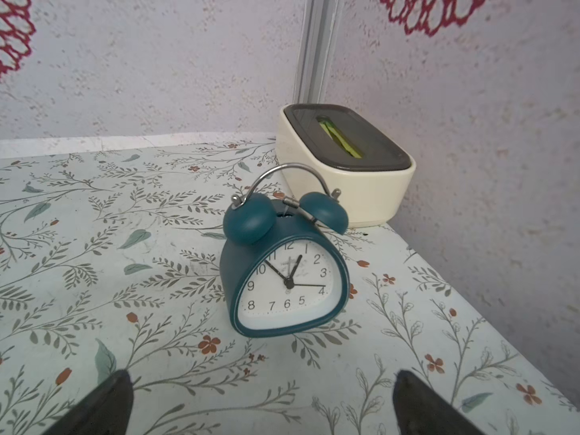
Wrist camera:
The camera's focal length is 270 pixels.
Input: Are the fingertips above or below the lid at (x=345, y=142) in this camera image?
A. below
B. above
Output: A
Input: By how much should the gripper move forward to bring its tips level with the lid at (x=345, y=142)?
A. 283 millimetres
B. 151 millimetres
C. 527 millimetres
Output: A
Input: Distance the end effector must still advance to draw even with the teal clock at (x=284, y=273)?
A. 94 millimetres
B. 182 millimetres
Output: A
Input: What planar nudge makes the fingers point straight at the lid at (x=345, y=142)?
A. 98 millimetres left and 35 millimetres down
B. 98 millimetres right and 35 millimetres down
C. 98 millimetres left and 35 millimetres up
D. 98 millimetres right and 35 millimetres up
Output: D
